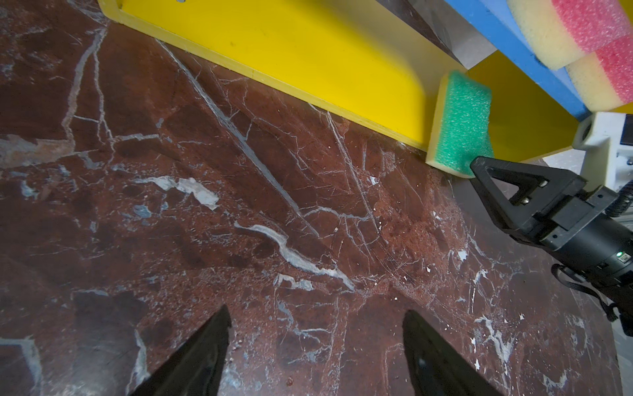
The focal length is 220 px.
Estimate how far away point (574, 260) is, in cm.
21.5
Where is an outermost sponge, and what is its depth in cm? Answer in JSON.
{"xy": [460, 138], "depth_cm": 29.1}
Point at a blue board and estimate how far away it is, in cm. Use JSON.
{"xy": [486, 14], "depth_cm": 15.0}
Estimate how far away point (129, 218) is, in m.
0.149
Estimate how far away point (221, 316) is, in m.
0.088
